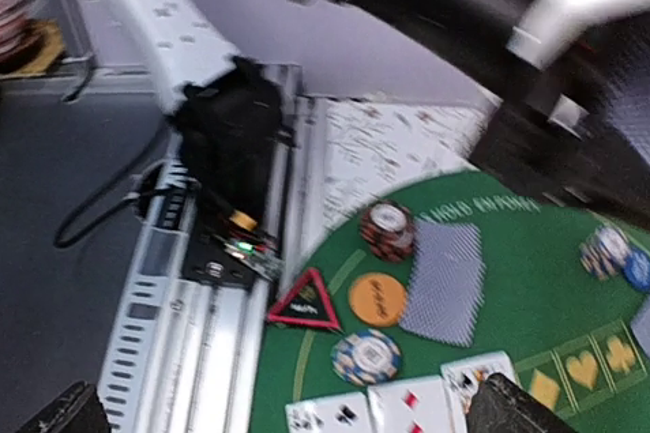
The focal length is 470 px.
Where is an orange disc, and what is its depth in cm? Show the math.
Pixel: (379, 296)
Opposite edges: (349, 299), (405, 299)
Apparent span = 405 - 349 = 56 px
Physical span ≈ 4.8 cm
Distance from the camera = focal length * physical span / apparent span = 470 * 4.8 / 56 = 40.3 cm
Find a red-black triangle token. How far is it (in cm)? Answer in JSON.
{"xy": [305, 307], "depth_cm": 37.5}
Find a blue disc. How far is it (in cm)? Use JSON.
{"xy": [642, 270], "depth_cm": 37.0}
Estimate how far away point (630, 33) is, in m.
0.102
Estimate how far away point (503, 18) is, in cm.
13.5
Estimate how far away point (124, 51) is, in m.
0.600
